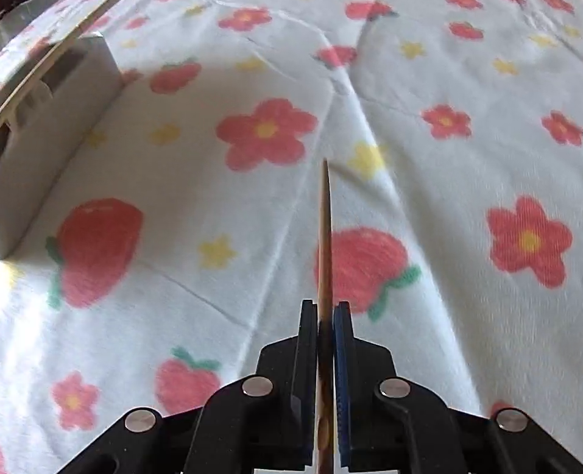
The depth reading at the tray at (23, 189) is twenty-two centimetres.
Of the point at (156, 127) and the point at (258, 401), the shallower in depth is the point at (258, 401).
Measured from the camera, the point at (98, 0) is forty-nine centimetres away.
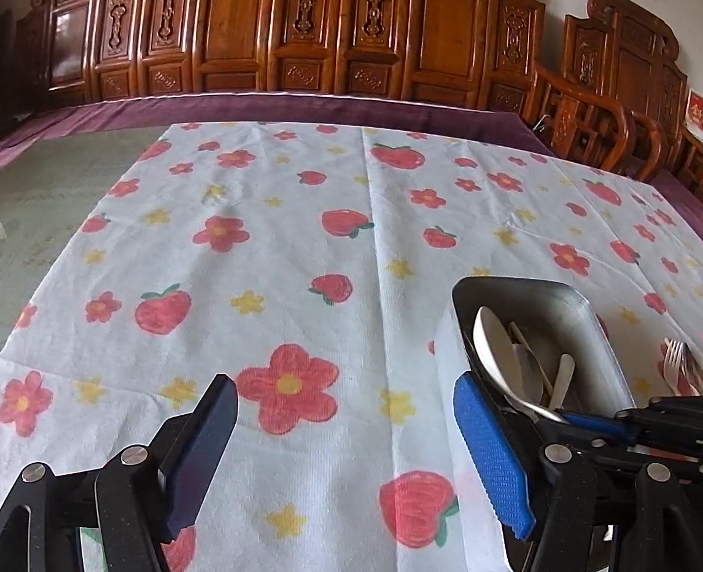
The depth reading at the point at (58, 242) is thirty-three centimetres.
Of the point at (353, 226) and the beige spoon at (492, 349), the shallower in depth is the beige spoon at (492, 349).
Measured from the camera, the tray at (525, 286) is twenty-seven centimetres away.
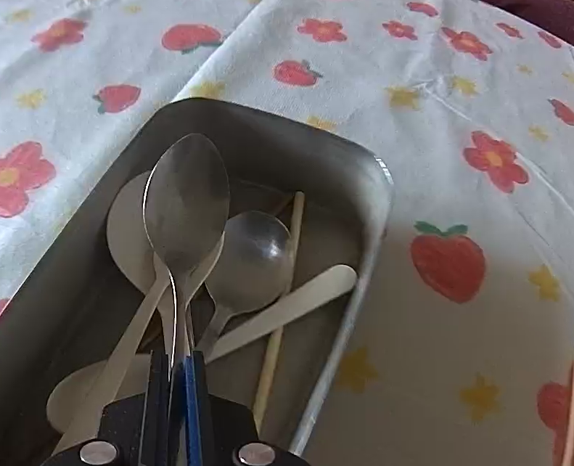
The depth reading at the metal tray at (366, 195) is twenty-two centimetres.
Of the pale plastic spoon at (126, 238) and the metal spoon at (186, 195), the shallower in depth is the metal spoon.
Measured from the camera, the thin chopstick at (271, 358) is twenty centimetres away.
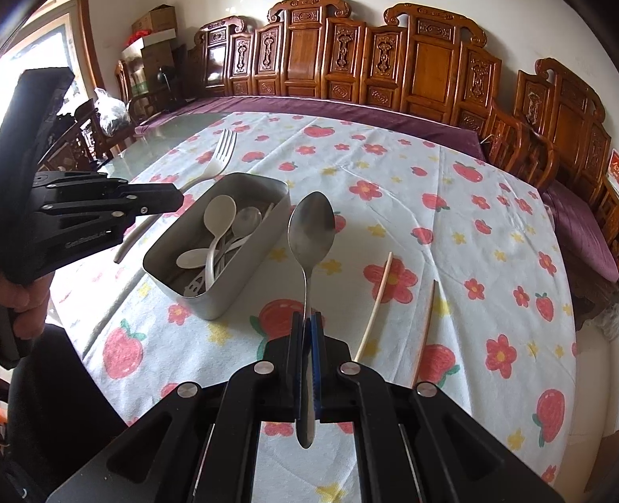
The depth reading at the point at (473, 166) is forty-eight centimetres.
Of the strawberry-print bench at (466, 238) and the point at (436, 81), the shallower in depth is the strawberry-print bench at (466, 238).
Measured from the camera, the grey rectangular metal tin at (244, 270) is twenty-eight centimetres away.
